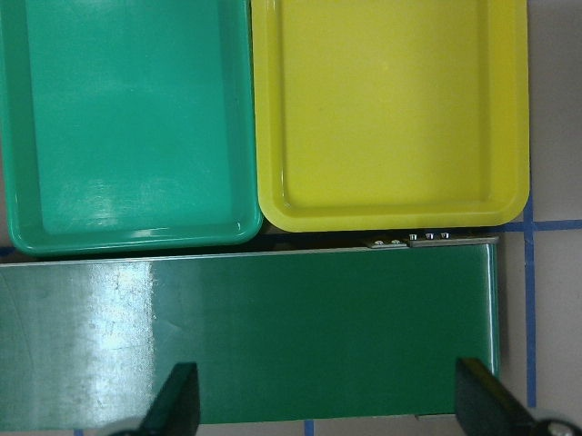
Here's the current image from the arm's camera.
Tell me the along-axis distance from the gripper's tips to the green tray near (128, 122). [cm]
around 29.0 cm
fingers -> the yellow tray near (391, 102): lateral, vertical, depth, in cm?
right: 8.8 cm, up: 14.6 cm, forward: 29.2 cm
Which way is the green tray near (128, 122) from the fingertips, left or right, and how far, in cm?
left: 18.2 cm
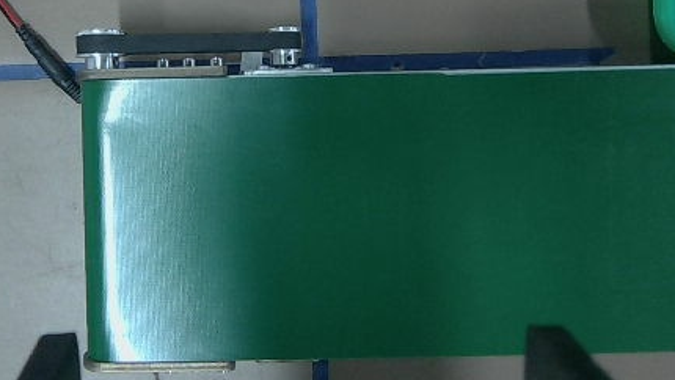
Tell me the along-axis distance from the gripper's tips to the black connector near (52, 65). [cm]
around 29.7 cm
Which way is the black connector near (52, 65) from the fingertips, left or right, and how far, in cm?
left: 13.1 cm
